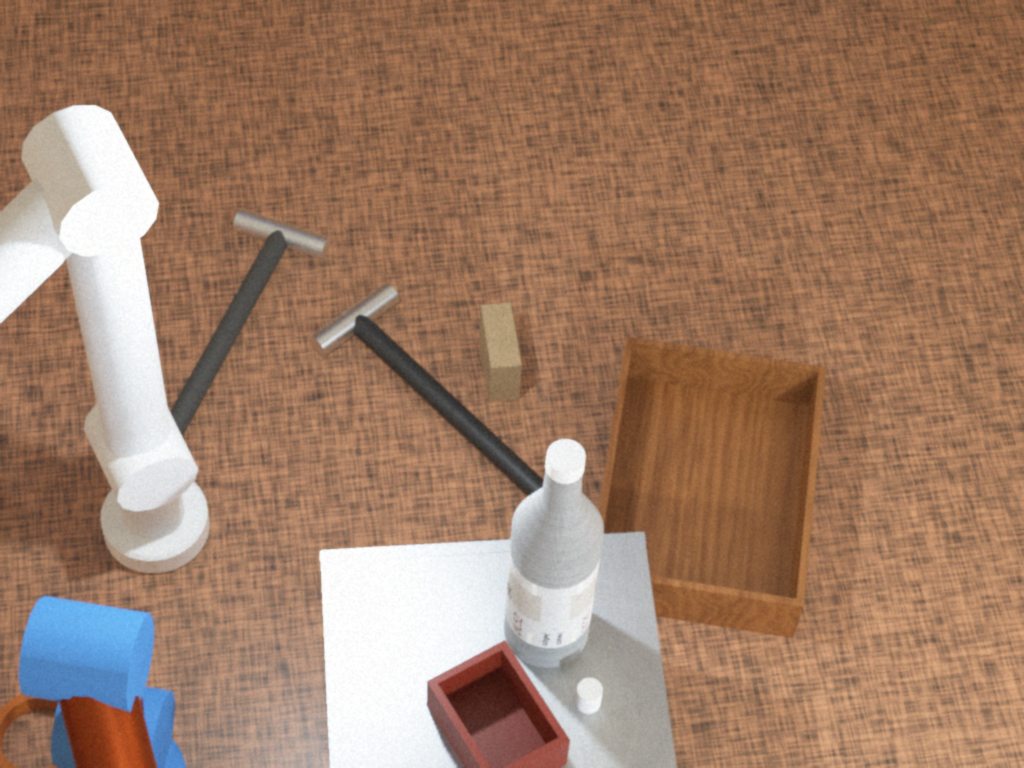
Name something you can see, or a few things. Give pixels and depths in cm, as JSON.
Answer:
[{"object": "bin", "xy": [717, 480], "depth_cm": 228.4}, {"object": "hammer", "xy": [421, 381], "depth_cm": 231.3}]

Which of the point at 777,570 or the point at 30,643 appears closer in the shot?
the point at 30,643

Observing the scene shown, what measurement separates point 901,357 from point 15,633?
3.312ft

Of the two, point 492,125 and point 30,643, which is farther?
point 492,125

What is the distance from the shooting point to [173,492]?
209.8 cm

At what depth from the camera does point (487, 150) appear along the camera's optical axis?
2.524 meters

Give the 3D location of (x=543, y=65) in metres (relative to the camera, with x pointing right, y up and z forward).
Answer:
(0.039, 0.390, 2.601)

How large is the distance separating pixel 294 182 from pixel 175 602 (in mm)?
559

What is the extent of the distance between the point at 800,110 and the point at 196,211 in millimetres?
737

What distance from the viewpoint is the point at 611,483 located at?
2277 millimetres

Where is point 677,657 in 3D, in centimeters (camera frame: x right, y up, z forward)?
(16.9, -28.0, 217.1)

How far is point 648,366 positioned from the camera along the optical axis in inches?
91.61

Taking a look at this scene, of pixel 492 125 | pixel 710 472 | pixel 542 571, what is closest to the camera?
pixel 542 571

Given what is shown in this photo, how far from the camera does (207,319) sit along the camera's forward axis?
2.376 meters

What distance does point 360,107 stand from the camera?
2553mm

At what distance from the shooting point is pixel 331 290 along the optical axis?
2.404 metres

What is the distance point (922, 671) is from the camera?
217.3 centimetres

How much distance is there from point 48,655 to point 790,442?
0.897 metres
